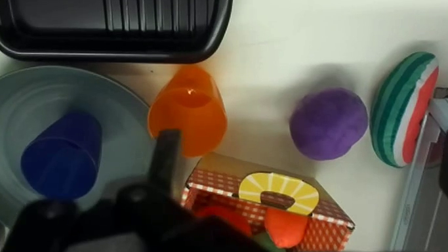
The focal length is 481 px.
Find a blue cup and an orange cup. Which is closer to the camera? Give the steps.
Blue cup: pixel (63, 156), depth ~ 47.6 cm
Orange cup: pixel (190, 113), depth ~ 52.6 cm
Comparison: 47.6 < 52.6
Answer: blue cup
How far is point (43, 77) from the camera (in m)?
0.52
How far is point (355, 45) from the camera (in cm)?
51.3
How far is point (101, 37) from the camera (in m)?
0.52
